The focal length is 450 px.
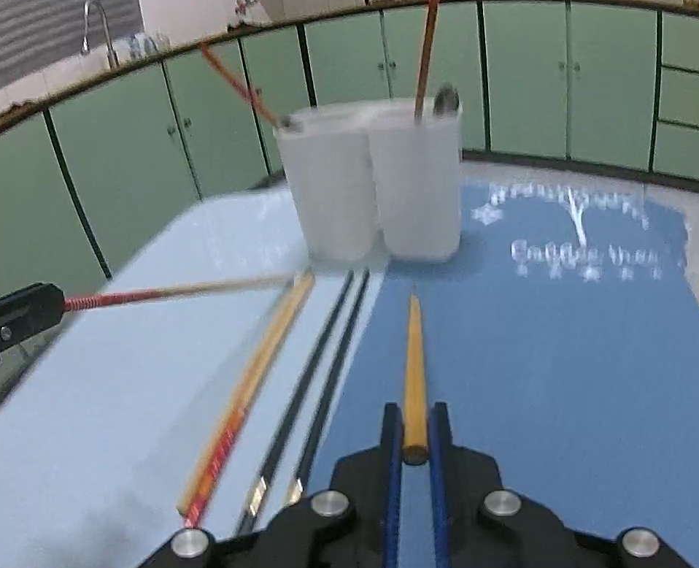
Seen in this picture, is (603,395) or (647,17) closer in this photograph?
(603,395)

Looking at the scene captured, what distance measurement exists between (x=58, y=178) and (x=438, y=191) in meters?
1.430

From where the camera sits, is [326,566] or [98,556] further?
[98,556]

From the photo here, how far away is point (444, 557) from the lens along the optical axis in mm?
63

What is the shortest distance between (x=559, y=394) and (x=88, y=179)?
1.588 m

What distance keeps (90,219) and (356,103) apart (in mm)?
1380

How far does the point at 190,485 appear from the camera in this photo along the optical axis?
8.80 inches

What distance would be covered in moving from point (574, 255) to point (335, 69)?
2.057m

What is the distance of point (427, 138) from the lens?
0.314 m

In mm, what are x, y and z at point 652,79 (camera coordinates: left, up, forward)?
(-1132, 825, 1304)

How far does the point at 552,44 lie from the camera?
146.7 centimetres

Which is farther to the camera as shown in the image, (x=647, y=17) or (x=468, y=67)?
(x=468, y=67)

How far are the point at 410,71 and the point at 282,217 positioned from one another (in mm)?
1683

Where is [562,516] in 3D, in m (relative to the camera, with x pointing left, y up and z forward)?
(-0.097, -0.109, 0.172)

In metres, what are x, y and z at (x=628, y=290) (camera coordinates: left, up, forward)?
(-0.211, -0.003, 0.292)

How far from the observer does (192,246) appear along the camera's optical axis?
0.491m

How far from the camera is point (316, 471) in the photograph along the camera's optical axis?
224 mm

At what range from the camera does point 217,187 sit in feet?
6.008

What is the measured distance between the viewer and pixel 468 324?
300 millimetres

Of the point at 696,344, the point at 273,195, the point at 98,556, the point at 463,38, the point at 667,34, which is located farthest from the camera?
the point at 463,38

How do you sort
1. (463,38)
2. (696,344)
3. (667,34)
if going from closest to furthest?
(696,344) → (667,34) → (463,38)

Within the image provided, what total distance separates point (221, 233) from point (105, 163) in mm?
1201

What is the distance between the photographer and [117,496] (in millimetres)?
228
